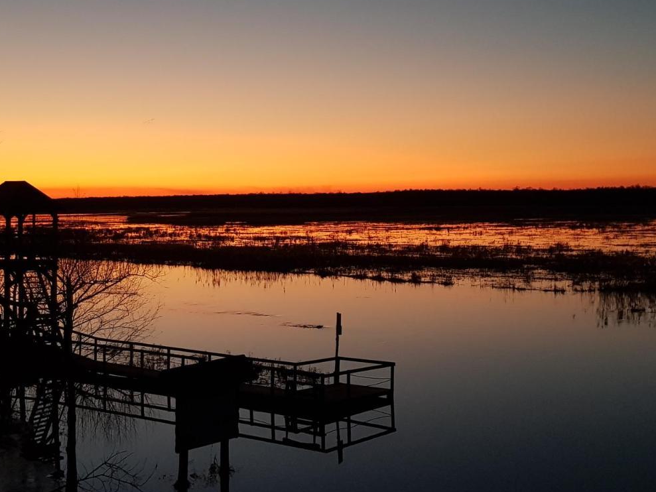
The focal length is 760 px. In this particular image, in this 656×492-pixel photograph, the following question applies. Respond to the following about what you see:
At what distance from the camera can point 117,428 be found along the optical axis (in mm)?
25350

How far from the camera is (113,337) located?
35.1 metres

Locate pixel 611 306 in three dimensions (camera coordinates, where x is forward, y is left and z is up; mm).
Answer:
(44273, -16635, -3522)

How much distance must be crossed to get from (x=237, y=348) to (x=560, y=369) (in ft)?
47.8

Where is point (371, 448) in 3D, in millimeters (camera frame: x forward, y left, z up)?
(23479, -1334, -6264)

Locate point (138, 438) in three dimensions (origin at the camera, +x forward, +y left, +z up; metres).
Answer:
(24.39, 6.05, -6.17)

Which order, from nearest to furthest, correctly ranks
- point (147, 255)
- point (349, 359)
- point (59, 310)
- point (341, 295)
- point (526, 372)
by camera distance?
1. point (59, 310)
2. point (349, 359)
3. point (526, 372)
4. point (341, 295)
5. point (147, 255)

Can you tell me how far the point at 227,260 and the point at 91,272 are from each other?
142ft

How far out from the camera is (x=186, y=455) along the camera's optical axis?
19.4 m

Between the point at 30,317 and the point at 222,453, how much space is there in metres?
6.13

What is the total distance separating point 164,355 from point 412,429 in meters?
8.82

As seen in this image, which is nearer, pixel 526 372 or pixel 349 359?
pixel 349 359

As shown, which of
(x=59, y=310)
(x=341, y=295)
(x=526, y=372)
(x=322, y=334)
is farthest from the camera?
(x=341, y=295)

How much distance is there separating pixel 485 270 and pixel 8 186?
138 feet

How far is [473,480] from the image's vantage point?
68.6ft

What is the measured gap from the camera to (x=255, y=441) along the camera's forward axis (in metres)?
24.4

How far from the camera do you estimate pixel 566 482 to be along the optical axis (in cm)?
2039

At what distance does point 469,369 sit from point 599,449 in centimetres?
985

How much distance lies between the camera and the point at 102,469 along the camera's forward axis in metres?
21.8

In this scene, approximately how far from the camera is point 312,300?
161 feet

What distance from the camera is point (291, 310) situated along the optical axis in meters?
45.5

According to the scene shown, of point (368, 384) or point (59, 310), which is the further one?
point (368, 384)

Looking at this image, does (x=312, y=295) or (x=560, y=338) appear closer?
(x=560, y=338)
